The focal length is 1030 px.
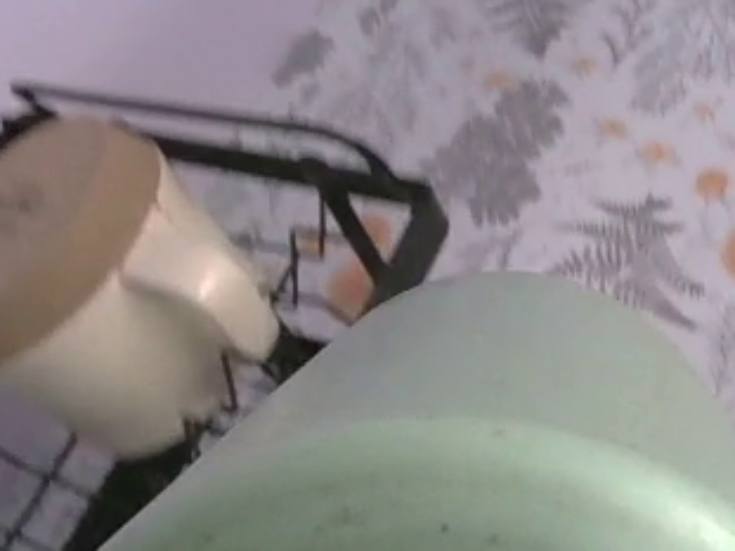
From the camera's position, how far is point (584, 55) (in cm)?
67.3

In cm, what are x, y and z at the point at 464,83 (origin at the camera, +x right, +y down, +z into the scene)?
(6.8, -13.1, 69.8)

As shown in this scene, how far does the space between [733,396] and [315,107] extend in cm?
37.0

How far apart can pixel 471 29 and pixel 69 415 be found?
481 millimetres

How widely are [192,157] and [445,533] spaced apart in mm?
332

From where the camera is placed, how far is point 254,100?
2.499ft

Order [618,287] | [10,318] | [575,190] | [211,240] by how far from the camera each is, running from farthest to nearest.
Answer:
[575,190], [618,287], [211,240], [10,318]

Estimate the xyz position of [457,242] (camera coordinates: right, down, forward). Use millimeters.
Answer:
(56, -20, 626)

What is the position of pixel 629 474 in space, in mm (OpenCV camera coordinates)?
(18, 13, 67)

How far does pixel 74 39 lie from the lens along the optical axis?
615 millimetres

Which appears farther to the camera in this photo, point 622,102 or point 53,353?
point 622,102

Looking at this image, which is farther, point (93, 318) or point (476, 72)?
point (476, 72)

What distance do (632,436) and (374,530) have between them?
2.0cm

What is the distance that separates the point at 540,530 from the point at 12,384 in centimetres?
27.9

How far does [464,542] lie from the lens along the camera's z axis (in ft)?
0.221

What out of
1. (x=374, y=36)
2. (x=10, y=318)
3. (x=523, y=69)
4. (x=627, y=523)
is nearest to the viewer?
(x=627, y=523)

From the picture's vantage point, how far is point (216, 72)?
0.723 meters

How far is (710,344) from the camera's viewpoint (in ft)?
1.732

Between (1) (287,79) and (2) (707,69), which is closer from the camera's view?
(2) (707,69)

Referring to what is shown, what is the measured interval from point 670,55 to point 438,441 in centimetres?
62.6

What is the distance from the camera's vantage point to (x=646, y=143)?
0.615 meters

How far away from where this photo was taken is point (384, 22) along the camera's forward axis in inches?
30.06

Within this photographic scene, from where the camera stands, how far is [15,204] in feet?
1.092
